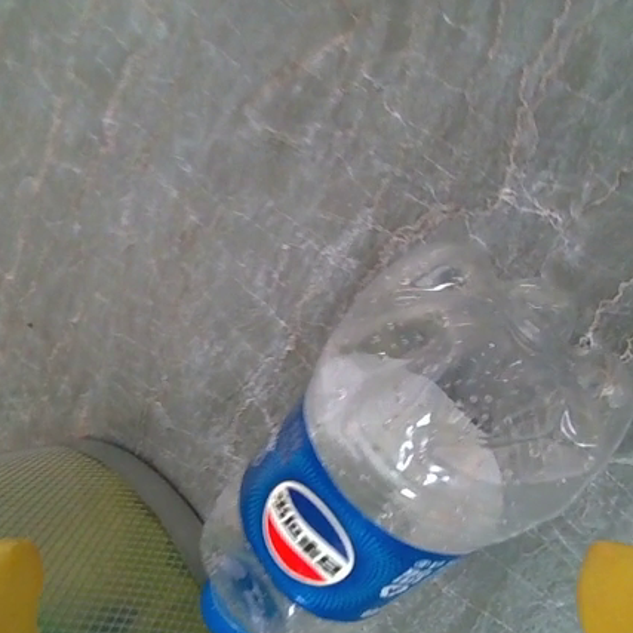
Question: For alignment with the gripper, which side of the frame should the blue-labelled bottle near <454, 421> be shifted toward?
Answer: Left.

Question: Gripper should avoid the blue-labelled bottle near <454, 421>. Up or down in the image?
Answer: Down.

